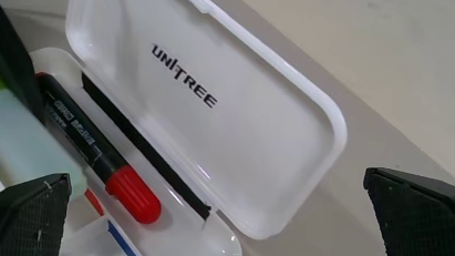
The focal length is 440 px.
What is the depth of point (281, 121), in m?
0.201
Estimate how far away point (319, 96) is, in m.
0.179
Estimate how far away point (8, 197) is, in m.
0.079
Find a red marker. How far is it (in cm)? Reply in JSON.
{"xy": [122, 181], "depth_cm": 23.7}
